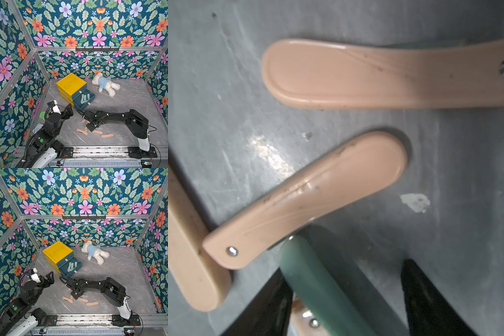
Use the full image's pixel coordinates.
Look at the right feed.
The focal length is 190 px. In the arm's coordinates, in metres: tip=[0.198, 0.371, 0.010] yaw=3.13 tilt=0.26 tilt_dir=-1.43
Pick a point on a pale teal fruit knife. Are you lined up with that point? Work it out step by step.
Pale teal fruit knife: at (312, 279)
Spot straight below the gripper: (343, 271)
Gap right in the picture: about -0.013 m
Gap up in the picture: about 0.008 m, ignoring height (the point only appears below the landing spot because of the viewpoint)
Picture right, in the arm's axes = (cos(yaw), sin(yaw)) = (cos(3.13), sin(3.13)) = (-1.000, 0.012)
Picture up, in the arm's axes = (-sin(yaw), cos(yaw)) = (-0.012, -1.000)
Move = gap right * picture right + gap up * picture up = -0.013 * (-1.000, 0.012) + 0.008 * (-0.012, -1.000) = (0.013, -0.008) m
New position = tip + move = (0.198, 0.371) + (0.013, -0.008) = (0.211, 0.363) m
Length of the move = sqrt(0.013^2 + (-0.008)^2) = 0.015 m
Lined up (within 0.02 m)? 0.015 < 0.02, so yes
